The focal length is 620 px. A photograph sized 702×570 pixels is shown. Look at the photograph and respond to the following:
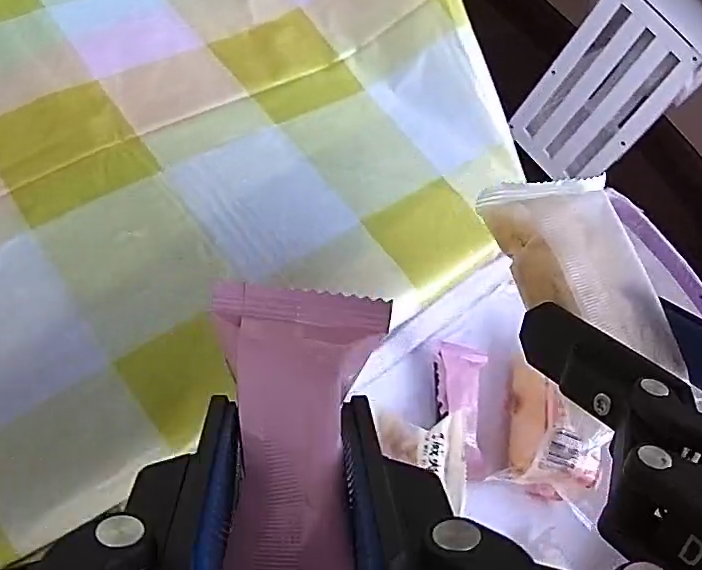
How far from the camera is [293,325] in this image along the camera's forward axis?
12.8cm

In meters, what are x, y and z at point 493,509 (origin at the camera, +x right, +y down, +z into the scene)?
(0.089, 0.137, 0.355)

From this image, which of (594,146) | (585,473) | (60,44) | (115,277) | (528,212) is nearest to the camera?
(528,212)

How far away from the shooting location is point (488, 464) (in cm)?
36.8

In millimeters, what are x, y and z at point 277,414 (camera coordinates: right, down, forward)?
(-13, 24, 111)

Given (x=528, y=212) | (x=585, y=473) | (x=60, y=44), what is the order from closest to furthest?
1. (x=528, y=212)
2. (x=60, y=44)
3. (x=585, y=473)

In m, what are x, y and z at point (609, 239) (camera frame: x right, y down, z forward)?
(0.079, -0.013, 0.176)

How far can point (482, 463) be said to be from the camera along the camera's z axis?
36.3cm

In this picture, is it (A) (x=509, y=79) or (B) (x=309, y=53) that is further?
(A) (x=509, y=79)

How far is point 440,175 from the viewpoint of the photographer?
0.277 metres

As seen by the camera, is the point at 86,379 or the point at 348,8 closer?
the point at 86,379

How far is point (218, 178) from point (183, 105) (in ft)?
0.130

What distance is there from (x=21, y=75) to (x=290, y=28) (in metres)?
0.130

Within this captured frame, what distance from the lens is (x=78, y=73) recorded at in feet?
0.745

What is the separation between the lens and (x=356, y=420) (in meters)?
0.111

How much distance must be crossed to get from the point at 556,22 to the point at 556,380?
1779 mm

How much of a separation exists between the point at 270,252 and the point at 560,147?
1.130 metres

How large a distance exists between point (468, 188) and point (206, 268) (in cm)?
13.2

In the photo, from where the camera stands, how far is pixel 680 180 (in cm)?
158.7

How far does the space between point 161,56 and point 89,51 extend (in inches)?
1.27

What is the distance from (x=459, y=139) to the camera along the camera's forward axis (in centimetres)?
28.8

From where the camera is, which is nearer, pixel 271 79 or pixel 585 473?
pixel 271 79

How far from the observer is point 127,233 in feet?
0.663
